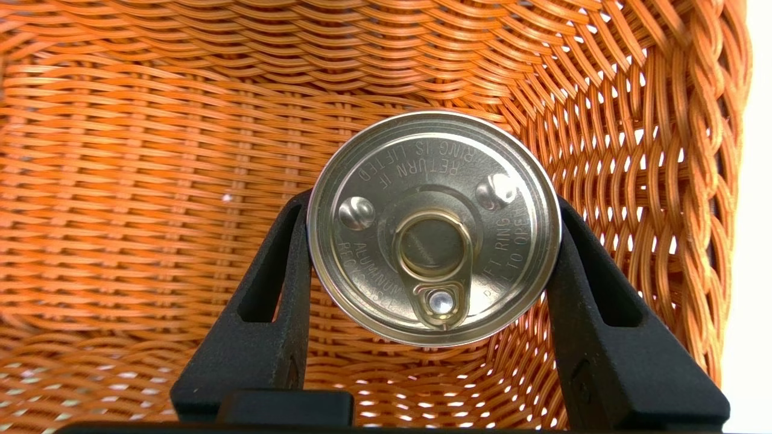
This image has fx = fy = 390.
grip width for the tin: 0.066 meters.
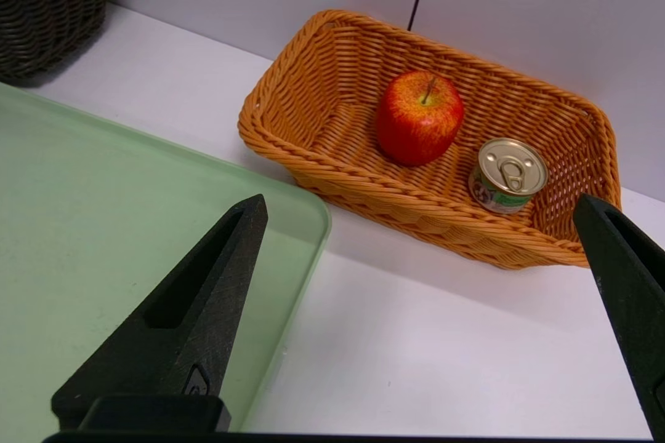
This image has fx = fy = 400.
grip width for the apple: 0.071 meters.
